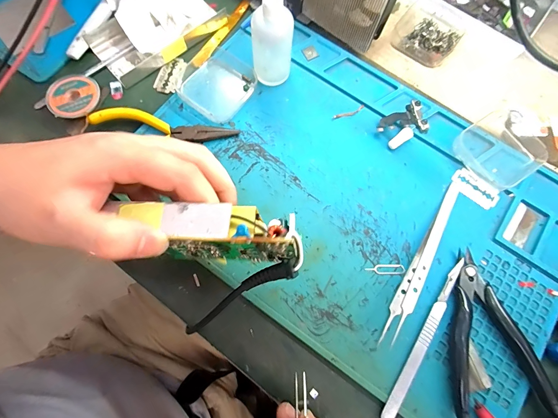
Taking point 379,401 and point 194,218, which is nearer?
point 194,218

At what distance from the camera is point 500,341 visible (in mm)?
237

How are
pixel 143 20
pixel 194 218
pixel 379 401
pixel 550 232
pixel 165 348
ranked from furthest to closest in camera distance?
pixel 165 348 → pixel 143 20 → pixel 550 232 → pixel 379 401 → pixel 194 218

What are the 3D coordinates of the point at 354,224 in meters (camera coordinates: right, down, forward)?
(0.065, 0.013, 0.261)

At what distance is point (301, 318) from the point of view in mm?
238

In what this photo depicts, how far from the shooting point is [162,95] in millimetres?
296

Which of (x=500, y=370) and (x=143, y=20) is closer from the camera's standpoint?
(x=500, y=370)

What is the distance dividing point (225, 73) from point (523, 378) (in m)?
0.359

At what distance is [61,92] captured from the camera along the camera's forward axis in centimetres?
27.7

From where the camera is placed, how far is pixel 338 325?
0.237 meters

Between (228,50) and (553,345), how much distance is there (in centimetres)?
37.9

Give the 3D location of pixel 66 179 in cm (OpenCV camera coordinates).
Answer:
(-11.0, -1.5, 15.8)

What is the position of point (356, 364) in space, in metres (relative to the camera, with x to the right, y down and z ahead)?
(0.058, 0.117, 0.229)

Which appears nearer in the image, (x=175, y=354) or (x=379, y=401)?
(x=379, y=401)

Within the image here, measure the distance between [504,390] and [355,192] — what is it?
0.185 metres

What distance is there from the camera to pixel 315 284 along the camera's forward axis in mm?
246

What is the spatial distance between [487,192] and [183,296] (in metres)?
0.277

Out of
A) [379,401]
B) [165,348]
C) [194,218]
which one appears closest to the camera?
[194,218]

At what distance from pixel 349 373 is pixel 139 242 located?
177mm

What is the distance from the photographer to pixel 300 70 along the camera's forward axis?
11.91 inches

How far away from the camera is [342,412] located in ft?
0.727

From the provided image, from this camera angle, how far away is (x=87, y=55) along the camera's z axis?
0.979 ft

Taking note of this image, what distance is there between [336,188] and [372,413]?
17.5 cm
